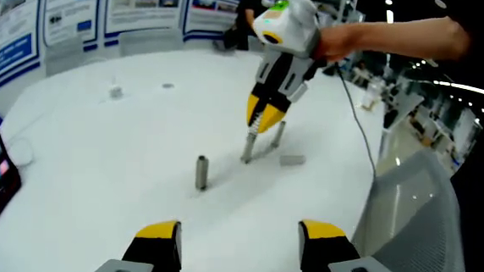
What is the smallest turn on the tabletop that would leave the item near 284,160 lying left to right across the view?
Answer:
8°
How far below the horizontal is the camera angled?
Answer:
34°
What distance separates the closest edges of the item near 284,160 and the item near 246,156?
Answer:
5.7cm
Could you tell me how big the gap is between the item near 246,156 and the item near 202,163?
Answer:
8.4cm
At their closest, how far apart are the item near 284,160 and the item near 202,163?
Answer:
14.4cm
